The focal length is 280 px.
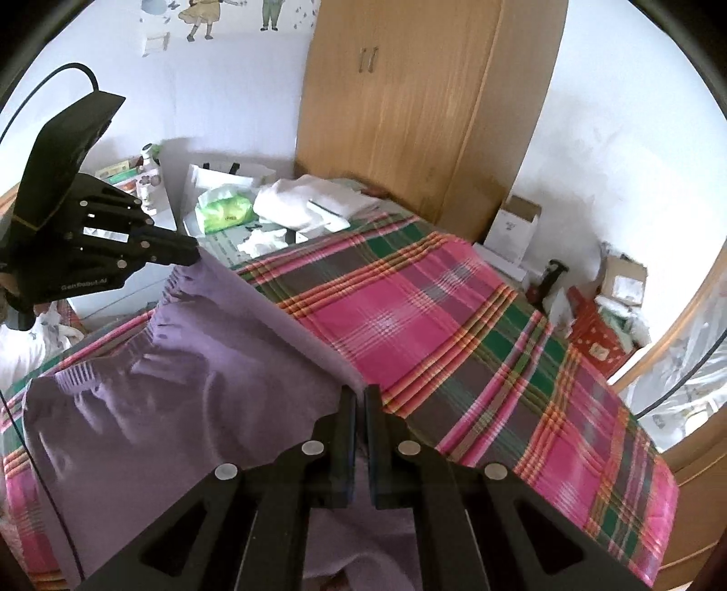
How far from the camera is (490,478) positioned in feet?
0.202

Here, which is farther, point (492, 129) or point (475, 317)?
point (492, 129)

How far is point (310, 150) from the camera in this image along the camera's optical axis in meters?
1.059

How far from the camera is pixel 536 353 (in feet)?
1.005

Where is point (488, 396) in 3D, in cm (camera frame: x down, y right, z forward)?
(7.8, 12.8, 25.4)

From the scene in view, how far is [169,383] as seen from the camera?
0.194m

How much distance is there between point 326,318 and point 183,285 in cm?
14.8

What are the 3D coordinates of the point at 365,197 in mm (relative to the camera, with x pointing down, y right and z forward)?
(-326, 12, 701)

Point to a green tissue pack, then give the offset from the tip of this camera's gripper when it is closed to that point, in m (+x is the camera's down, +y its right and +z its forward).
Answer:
[225,213], offset (-0.286, -0.321, 0.442)

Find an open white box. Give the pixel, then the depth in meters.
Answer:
(513, 232), 0.978 meters

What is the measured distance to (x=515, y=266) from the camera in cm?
100.4

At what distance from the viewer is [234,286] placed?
0.214 m

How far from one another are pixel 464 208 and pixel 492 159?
0.206m

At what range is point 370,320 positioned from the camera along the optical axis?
0.971 ft

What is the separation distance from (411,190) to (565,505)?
838 mm

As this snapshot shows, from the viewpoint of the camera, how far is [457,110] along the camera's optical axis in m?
0.545

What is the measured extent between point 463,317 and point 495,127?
0.701 m

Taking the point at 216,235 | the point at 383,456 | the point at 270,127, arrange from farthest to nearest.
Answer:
the point at 270,127
the point at 216,235
the point at 383,456
